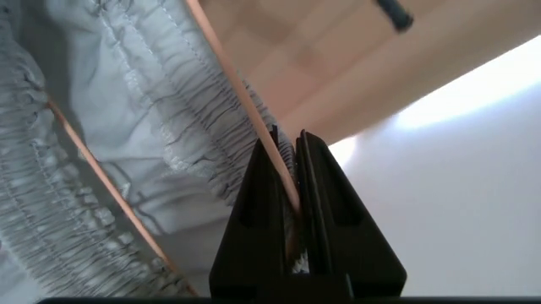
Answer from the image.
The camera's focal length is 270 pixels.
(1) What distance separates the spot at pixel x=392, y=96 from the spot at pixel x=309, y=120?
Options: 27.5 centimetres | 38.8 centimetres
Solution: 27.5 centimetres
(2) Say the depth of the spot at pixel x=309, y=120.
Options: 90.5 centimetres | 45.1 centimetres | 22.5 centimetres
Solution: 90.5 centimetres
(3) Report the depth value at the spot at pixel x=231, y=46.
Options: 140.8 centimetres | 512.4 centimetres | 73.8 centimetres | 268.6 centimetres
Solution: 73.8 centimetres
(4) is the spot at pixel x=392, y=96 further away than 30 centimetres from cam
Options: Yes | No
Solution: Yes
